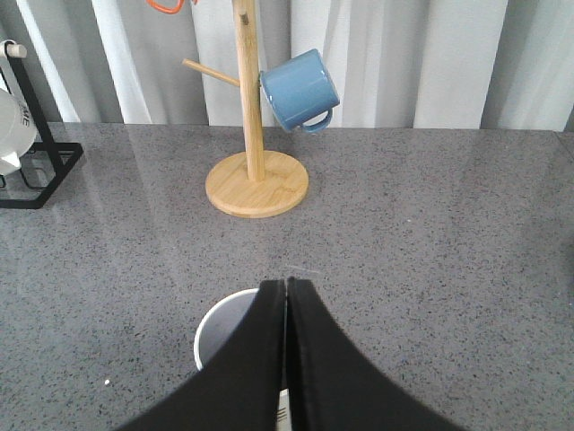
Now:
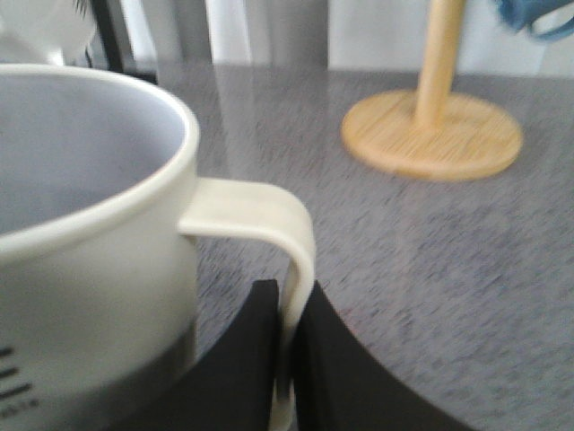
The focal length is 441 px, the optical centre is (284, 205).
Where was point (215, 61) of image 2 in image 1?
[125, 126]
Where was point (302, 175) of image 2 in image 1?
[177, 221]
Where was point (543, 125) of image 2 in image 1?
[328, 172]
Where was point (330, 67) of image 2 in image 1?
[208, 125]
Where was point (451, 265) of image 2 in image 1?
[246, 271]
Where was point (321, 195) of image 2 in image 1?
[186, 234]
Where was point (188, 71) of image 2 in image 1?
[105, 134]
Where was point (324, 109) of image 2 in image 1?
[198, 167]
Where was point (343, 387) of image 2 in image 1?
on the gripper
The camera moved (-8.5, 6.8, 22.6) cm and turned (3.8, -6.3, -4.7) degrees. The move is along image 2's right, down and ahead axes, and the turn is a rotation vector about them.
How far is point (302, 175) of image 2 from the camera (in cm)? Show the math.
Same point in image 1: (177, 221)
Lens distortion: small
Corrected for the turn = (177, 221) rotated by (-3.8, 6.3, 4.7) degrees = (225, 243)
Shift in x = 225 - 302 = -77 px
Pixels from centre = 225 - 284 = -59 px
Depth = (focal length · move right - pixels from centre · move ahead) / shift = (441 · (-8.5) - (-59) · 22.6) / (-77) = (-3748.5 - (-1333.4)) / (-77) = -2415.1 / (-77) = 31.4 cm
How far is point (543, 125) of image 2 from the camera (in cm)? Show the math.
Same point in image 1: (328, 172)
Lens distortion: small
Corrected for the turn = (328, 172) rotated by (-3.8, 6.3, 4.7) degrees = (379, 207)
Shift in x = 379 - 543 = -164 px
Pixels from centre = 379 - 284 = 95 px
Depth = (focal length · move right - pixels from centre · move ahead) / shift = (441 · (-8.5) - 95 · 22.6) / (-164) = (-3748.5 - 2147) / (-164) = -5895.5 / (-164) = 35.9 cm
